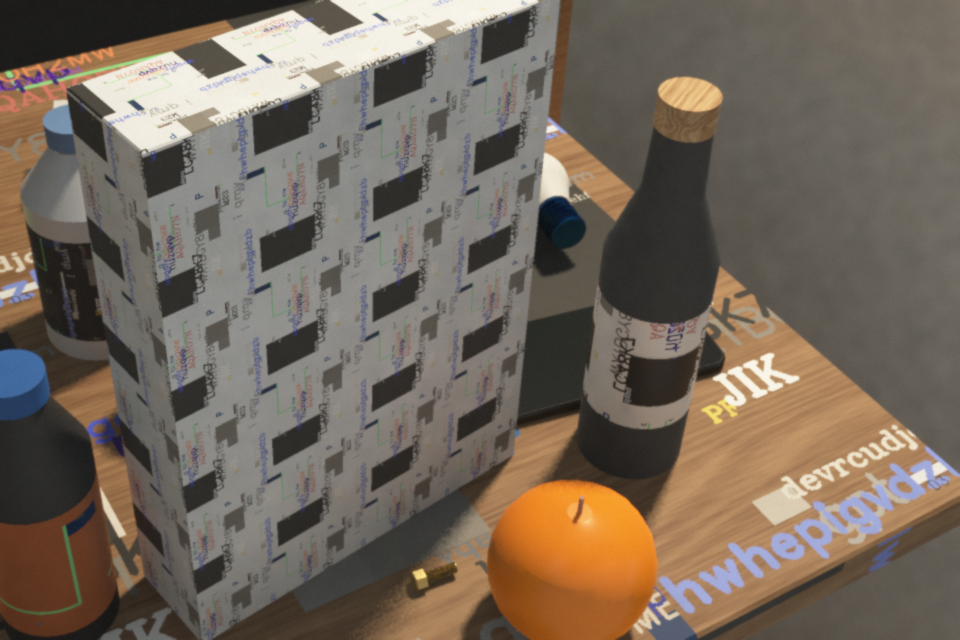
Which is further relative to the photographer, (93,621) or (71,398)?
(71,398)

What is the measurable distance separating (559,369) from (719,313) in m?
0.127

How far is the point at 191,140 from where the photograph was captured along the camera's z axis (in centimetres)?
50.0

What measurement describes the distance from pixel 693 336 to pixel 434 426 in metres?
0.141

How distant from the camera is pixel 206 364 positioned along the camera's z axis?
56.9 centimetres

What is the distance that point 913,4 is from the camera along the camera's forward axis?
3.230ft

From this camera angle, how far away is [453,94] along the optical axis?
22.99 inches

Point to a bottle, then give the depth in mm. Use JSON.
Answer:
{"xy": [654, 295], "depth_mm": 688}

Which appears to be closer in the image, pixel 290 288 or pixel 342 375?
pixel 290 288

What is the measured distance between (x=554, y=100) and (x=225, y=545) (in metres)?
1.967

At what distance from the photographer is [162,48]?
1.098 metres

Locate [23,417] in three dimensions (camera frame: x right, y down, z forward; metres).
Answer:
(-0.192, 0.041, 0.582)

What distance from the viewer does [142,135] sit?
49.6 centimetres

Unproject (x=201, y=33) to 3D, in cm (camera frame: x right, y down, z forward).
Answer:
(-22.5, -23.1, 111.9)

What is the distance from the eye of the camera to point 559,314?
2.841 feet

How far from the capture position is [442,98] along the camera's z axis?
0.581 meters

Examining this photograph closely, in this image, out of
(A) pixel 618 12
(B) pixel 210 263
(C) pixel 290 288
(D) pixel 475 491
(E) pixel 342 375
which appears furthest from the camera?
(A) pixel 618 12

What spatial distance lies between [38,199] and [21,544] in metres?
0.225
